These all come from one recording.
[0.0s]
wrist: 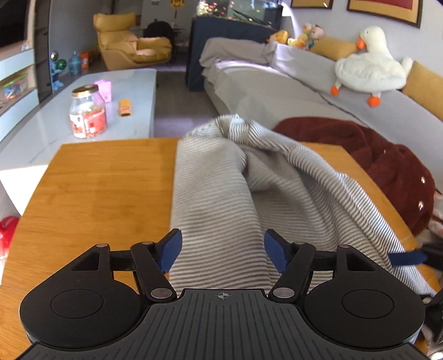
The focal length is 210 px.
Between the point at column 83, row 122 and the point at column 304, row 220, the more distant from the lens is the point at column 83, row 122.
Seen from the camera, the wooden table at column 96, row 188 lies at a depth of 0.227m.
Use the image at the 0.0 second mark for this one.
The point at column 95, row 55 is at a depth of 3.351m.
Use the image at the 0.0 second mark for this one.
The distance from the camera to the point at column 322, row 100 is 1.081m.
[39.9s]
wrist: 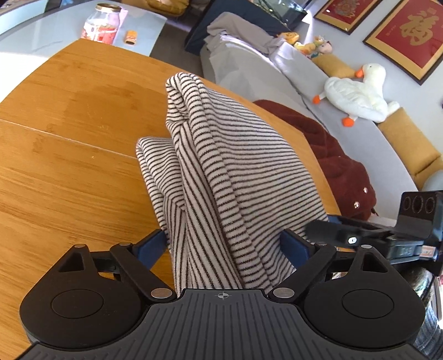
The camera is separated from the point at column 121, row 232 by 0.140m.
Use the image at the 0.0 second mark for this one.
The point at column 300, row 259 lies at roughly 0.081m from the camera.
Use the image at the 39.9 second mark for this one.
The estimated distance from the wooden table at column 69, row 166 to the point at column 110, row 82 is 0.150m.
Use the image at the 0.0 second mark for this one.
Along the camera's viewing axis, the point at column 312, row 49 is 1.317m out.
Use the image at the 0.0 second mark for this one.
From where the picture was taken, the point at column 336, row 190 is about 0.190m away.
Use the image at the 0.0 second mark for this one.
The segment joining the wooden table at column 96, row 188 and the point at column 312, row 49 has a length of 1.782m.
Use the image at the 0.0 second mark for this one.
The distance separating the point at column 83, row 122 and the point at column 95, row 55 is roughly 4.665m.
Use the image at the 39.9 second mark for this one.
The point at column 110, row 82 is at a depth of 0.225m.
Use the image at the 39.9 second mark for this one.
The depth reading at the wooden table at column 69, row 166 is 0.140m.
